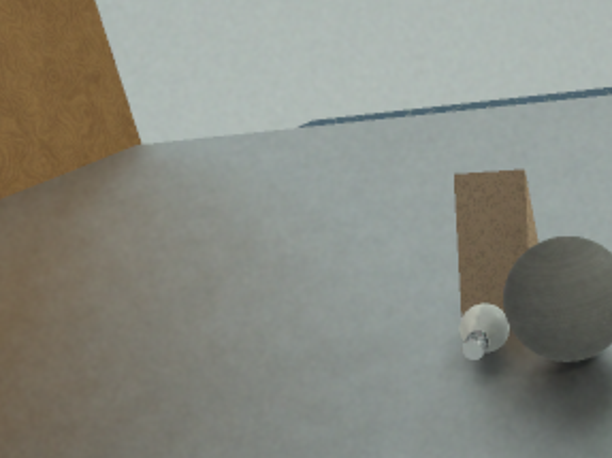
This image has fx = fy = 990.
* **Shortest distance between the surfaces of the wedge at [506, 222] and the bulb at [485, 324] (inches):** 1.3
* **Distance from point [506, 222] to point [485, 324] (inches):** 3.4
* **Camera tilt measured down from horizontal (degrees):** 15
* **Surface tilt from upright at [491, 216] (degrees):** 16
